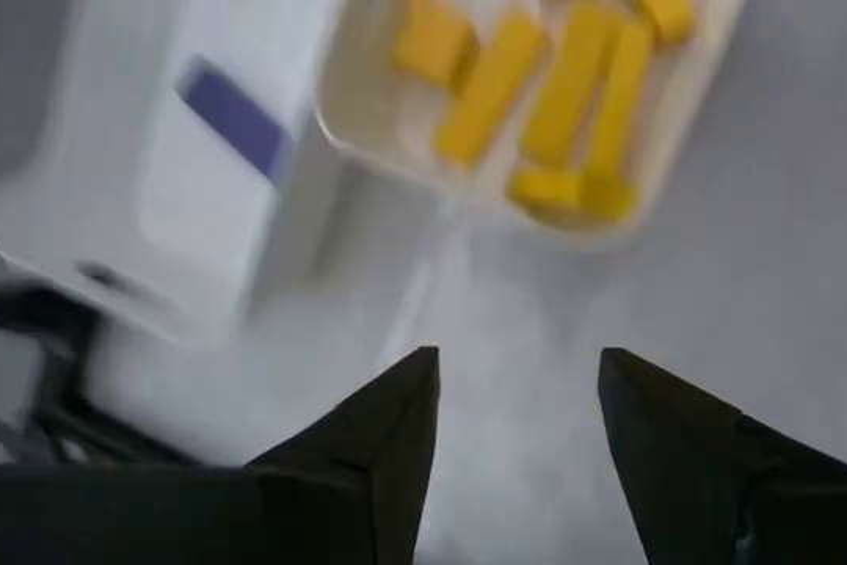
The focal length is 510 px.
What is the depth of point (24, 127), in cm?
32.2
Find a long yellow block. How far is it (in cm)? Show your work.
Pixel: (508, 57)
Edges: (471, 75), (513, 100)
Size in pixels = √((513 - 471)² + (100 - 75)²) = 49 px
True size ≈ 2.4 cm
Depth = focal length × true size / size in pixels = 510 × 2.4 / 49 = 25.0 cm
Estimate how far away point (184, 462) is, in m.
0.330
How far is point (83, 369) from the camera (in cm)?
33.7
